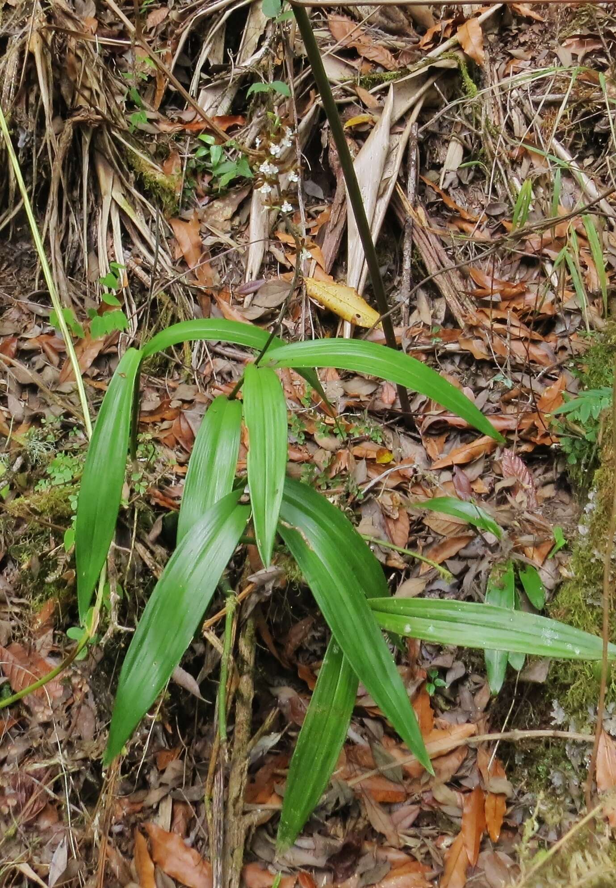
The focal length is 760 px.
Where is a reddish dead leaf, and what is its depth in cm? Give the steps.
Position in the image: (492, 798)
Opposite edges: (484, 747), (497, 841)
Span in the image = √((497 − 484)² + (841 − 747)²) = 95 px
Physical span ≈ 9.3 cm
Distance = focal length × physical span / span in the image = 760 × 9.3 / 95 = 74.4 cm
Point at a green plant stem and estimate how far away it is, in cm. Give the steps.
Position in the image: (225, 658)
Opposite edges: (221, 741), (227, 582)
Span in the image = √((227 − 221)² + (741 − 582)²) = 159 px
Physical span ≈ 13.4 cm
Distance = focal length × physical span / span in the image = 760 × 13.4 / 159 = 64.1 cm
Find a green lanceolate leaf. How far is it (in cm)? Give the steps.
Position in the image: (328, 689)
Opposite edges: (291, 844), (352, 527)
Span in the image = √((352 − 291)² + (844 − 527)²) = 323 px
Physical span ≈ 25.2 cm
Distance = focal length × physical span / span in the image = 760 × 25.2 / 323 = 59.3 cm
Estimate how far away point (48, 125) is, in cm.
95.2
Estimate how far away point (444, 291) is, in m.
1.00
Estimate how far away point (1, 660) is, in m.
0.77
